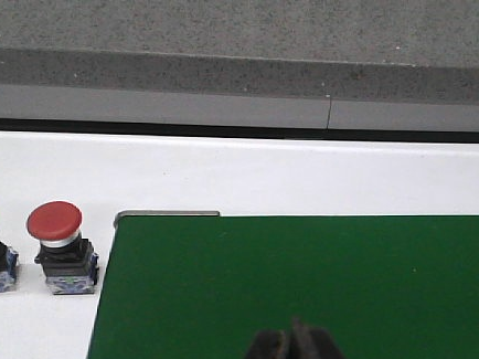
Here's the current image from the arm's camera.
Query: gripper aperture needed for the red button at 54,221?
Result: 4 cm
